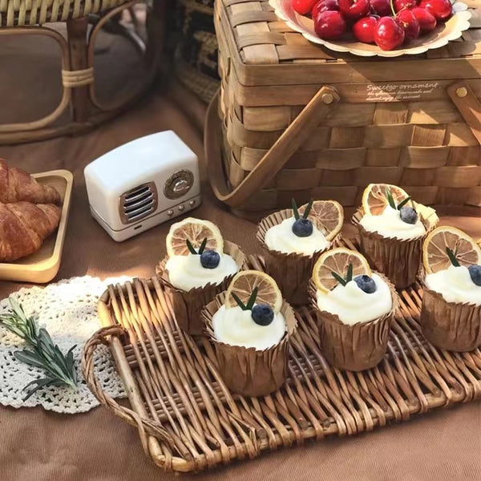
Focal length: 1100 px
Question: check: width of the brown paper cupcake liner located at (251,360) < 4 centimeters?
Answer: no

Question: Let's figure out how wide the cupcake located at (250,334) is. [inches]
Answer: Maybe 2.4 inches.

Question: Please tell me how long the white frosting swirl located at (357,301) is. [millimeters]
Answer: close to 53 millimeters

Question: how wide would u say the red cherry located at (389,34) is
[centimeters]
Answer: I'd say 2.5 centimeters.

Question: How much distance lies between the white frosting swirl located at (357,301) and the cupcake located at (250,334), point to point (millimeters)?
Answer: I'd say 80 millimeters.

